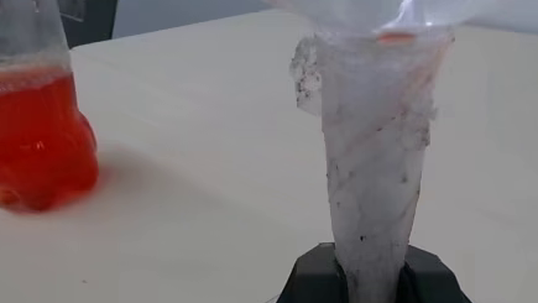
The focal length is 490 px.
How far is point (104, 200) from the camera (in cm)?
26.0
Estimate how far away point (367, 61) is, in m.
0.059
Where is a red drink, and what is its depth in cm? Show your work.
Pixel: (32, 145)
Edges: (5, 70), (52, 206)
Size in the image = sqrt((52 - 5)**2 + (206 - 70)**2) = 144 px
Physical size ~ 7.0 cm
Depth = focal length * physical size / size in the image = 490 * 7.0 / 144 = 23.8 cm
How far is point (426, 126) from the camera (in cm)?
6.5
